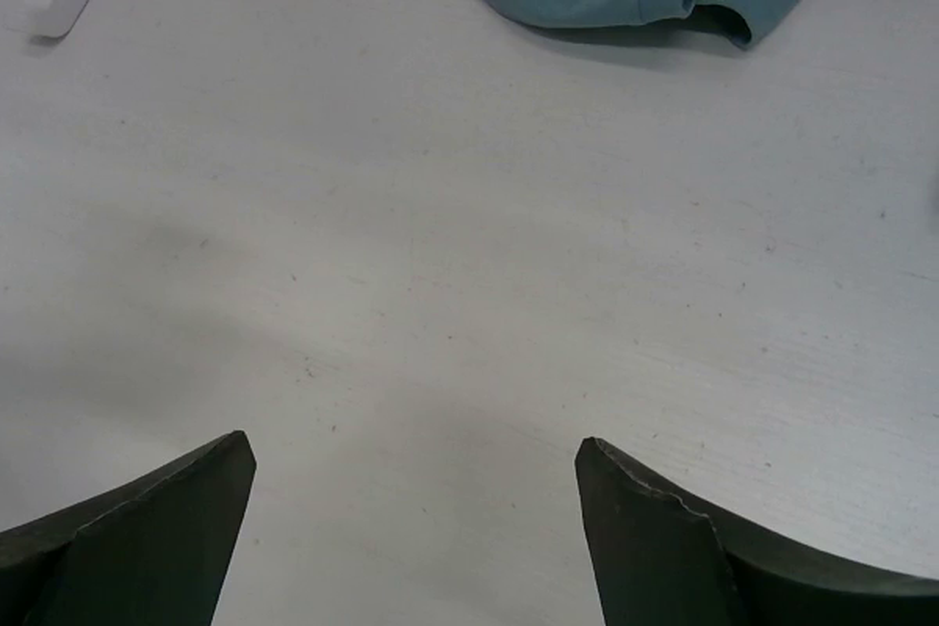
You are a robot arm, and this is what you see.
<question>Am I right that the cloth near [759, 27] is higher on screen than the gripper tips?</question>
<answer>yes</answer>
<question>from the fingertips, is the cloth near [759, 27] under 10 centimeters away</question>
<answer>no</answer>
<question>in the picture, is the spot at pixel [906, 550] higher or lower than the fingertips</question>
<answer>lower</answer>
